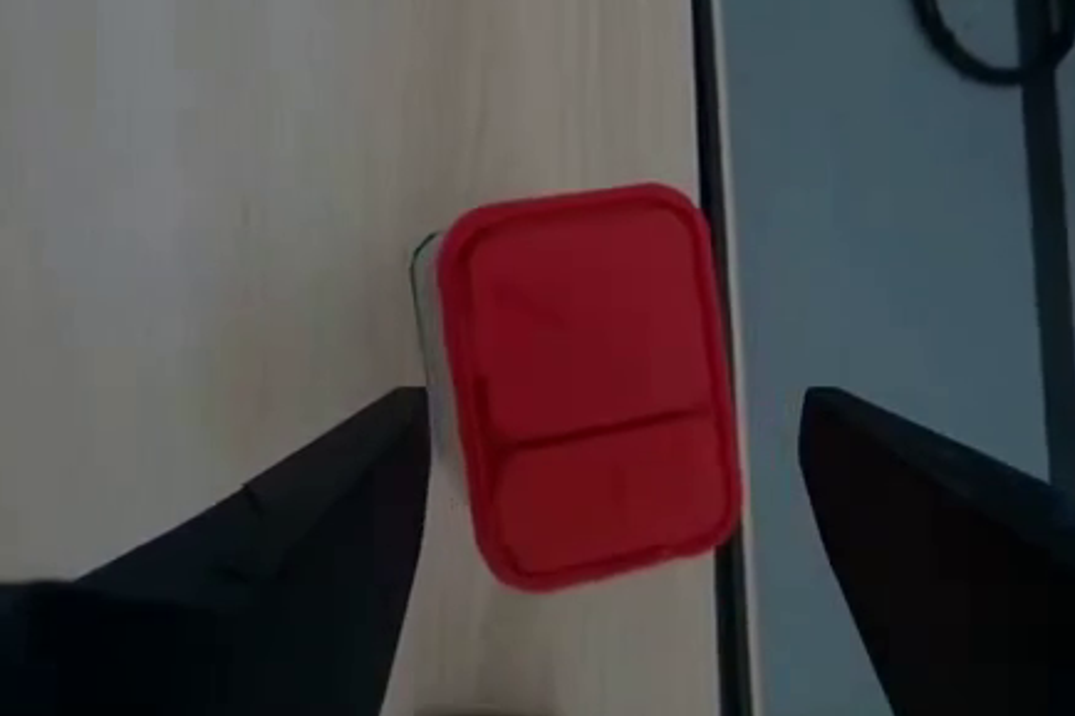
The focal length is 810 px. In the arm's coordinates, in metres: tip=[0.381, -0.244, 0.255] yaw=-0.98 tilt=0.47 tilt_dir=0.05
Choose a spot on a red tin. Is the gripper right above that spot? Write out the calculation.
Red tin: at (590, 382)
Where the gripper would land: (564, 401)
Error right in the picture: about 0.004 m
Error up in the picture: about 0.003 m
Picture right, in the arm's axes = (cos(yaw), sin(yaw)) = (cos(-0.98), sin(-0.98)) = (0.557, -0.830)
Picture up, in the arm's axes = (-sin(yaw), cos(yaw)) = (0.830, 0.557)
Move = error right * picture right + error up * picture up = 0.004 * (0.557, -0.830) + 0.003 * (0.830, 0.557) = (0.005, -0.002) m
Goal = tip + move = (0.381, -0.244) + (0.005, -0.002) = (0.386, -0.246) m
Distance to move = sqrt(0.005^2 + (-0.002)^2) = 0.005 m
Lined up (within 0.02 m)? 0.005 < 0.02, so yes
